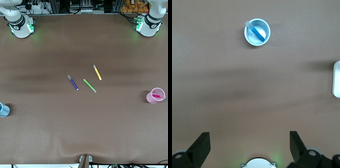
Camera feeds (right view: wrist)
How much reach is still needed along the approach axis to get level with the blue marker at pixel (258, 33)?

37.0 cm in the pointing direction.

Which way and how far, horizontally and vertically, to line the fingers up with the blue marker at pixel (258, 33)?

Roughly 1.2 cm to the right and 20.9 cm up.

